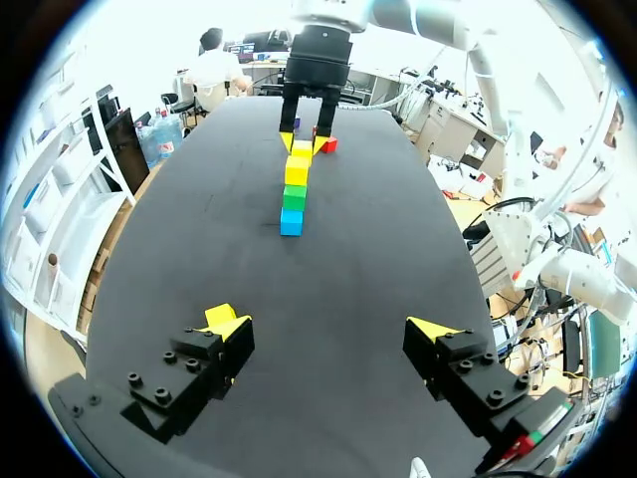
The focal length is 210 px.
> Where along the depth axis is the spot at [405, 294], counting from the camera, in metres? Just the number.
0.286
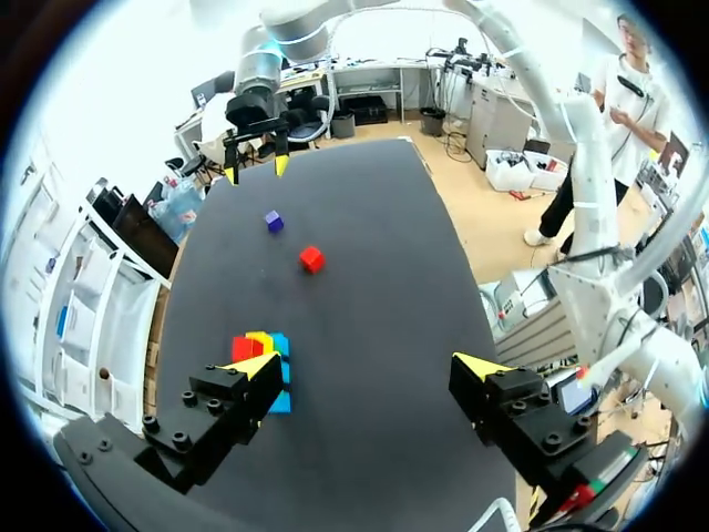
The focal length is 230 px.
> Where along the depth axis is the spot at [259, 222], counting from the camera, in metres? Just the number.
0.518
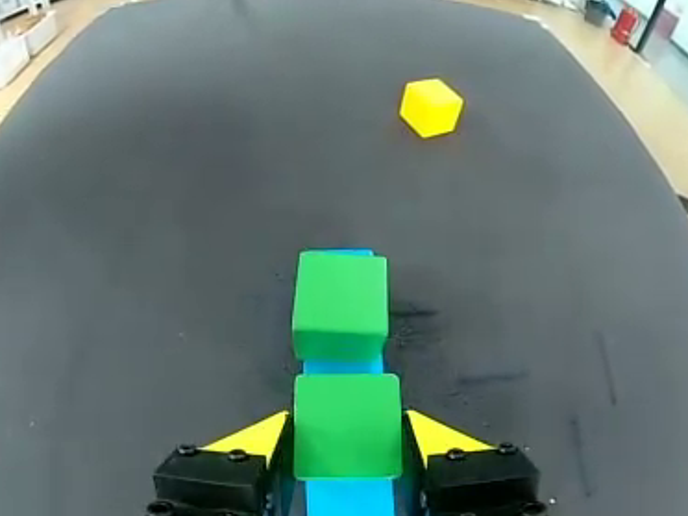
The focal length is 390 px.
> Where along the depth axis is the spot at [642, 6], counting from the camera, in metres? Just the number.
2.655
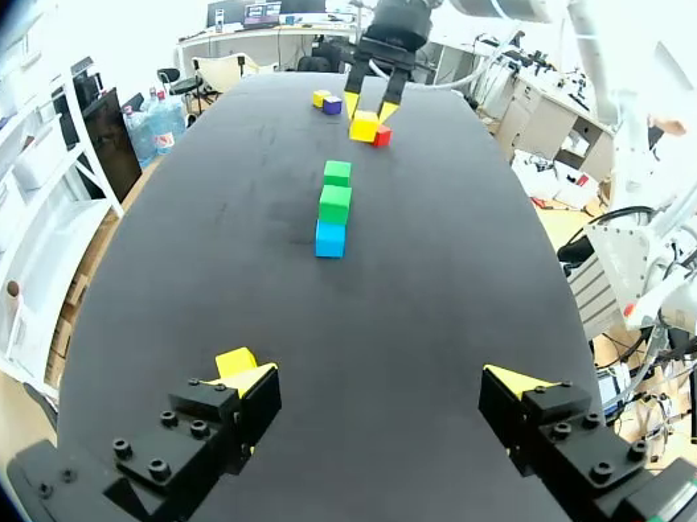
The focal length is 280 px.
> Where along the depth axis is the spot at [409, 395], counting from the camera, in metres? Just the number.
0.230
